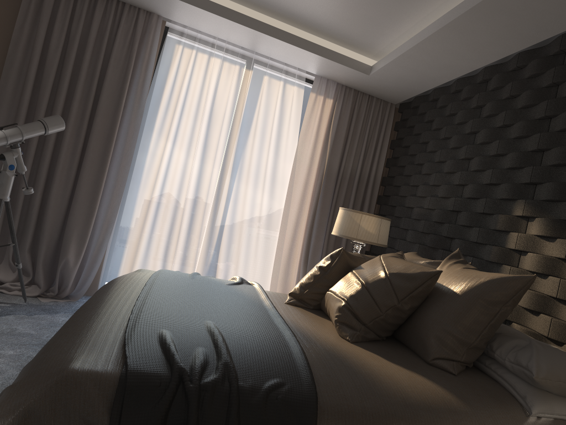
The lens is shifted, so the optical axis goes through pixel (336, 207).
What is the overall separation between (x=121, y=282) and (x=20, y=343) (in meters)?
0.93

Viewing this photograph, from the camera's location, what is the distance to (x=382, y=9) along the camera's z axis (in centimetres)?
351

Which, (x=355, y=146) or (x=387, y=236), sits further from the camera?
(x=355, y=146)

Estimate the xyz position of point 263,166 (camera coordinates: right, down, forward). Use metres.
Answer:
(-0.71, -0.40, 4.70)

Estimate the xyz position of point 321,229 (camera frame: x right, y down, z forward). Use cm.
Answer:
(-15, 23, 493)

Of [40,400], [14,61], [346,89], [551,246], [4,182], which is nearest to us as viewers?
[40,400]

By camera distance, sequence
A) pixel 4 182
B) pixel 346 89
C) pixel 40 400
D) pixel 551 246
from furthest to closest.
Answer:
pixel 346 89
pixel 4 182
pixel 551 246
pixel 40 400

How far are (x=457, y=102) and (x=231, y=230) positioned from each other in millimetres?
2364

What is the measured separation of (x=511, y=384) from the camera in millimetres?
1920

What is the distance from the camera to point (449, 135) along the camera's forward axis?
12.9 ft

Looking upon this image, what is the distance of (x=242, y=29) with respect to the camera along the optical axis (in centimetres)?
406

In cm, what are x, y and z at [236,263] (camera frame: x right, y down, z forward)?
(-96, 54, 468)

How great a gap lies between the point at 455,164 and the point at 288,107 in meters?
1.85

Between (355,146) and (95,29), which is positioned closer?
(95,29)

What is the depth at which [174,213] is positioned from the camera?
4.39 m

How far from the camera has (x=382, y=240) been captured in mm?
3808

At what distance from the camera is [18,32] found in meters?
3.80

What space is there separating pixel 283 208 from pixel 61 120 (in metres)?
2.07

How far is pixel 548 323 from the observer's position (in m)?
2.43

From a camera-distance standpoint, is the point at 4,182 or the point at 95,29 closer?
the point at 4,182

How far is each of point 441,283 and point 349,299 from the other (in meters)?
0.43

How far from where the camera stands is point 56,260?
3972mm

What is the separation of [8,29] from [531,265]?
4.21m
